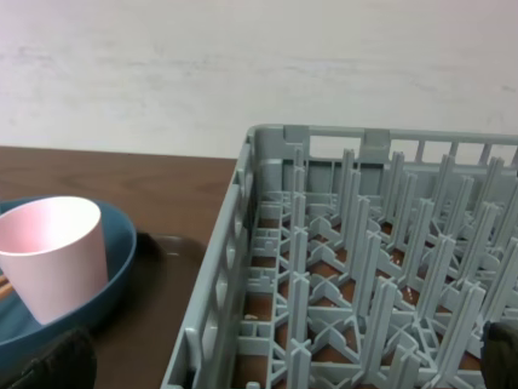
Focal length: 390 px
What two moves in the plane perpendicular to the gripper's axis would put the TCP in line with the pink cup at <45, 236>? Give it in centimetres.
Left: 18.7 cm, down: 7.2 cm.
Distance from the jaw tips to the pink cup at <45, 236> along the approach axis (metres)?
About 0.202 m.
